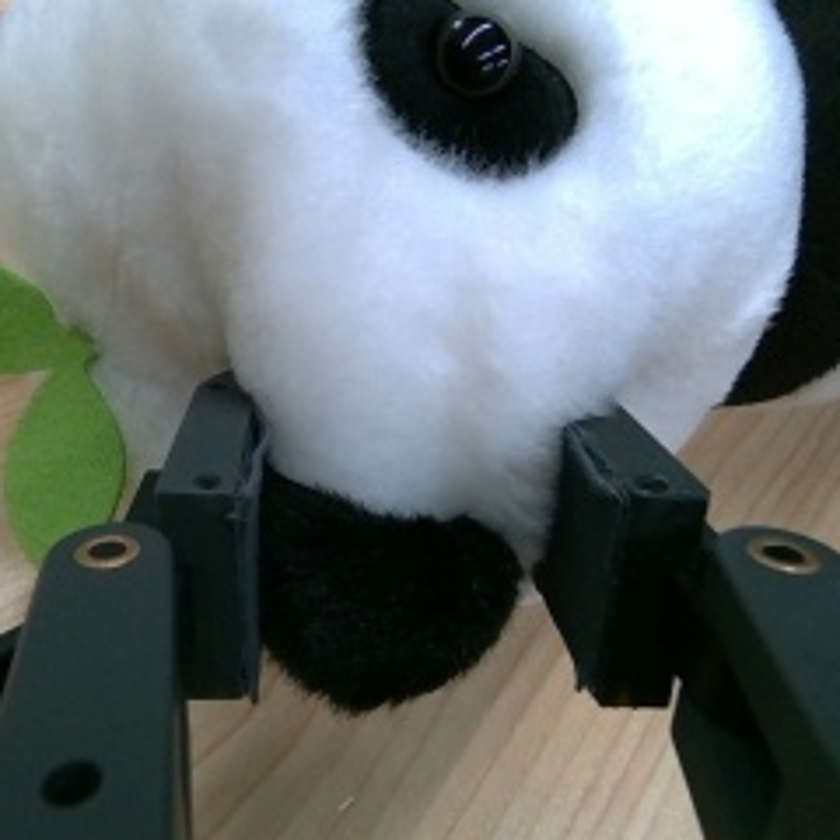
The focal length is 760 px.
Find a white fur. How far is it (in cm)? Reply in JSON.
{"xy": [435, 306], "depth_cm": 9.7}
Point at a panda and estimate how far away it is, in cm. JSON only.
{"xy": [491, 218], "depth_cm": 9.4}
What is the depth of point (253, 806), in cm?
12.3
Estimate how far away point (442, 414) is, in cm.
10.1
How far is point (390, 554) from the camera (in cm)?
10.4
